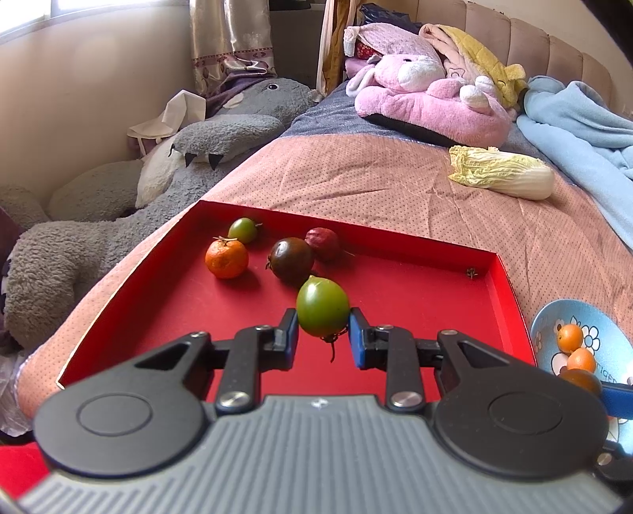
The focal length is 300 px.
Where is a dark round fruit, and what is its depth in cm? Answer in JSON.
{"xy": [291, 259], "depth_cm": 25.2}
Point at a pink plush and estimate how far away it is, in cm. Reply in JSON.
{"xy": [403, 88], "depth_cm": 58.0}
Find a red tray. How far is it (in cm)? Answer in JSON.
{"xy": [412, 282], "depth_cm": 27.8}
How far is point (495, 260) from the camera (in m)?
0.28
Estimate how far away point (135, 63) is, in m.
0.87
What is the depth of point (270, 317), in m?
0.23
